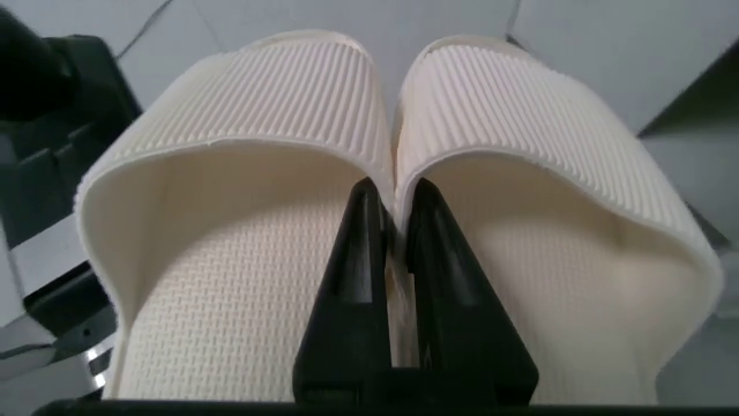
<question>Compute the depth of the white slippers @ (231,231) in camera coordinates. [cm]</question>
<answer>15.7</answer>
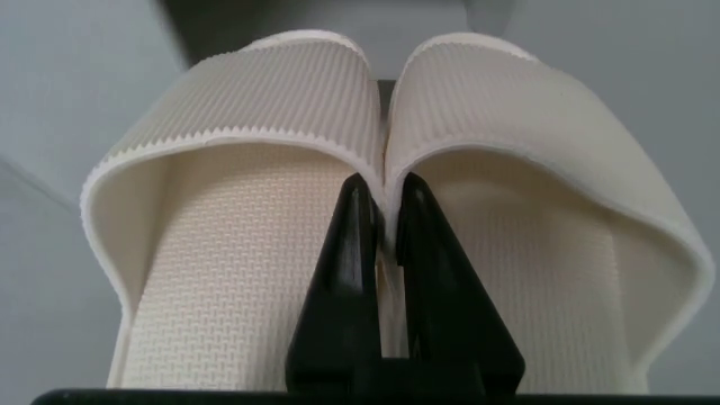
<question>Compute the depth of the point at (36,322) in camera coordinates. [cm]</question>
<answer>63.0</answer>
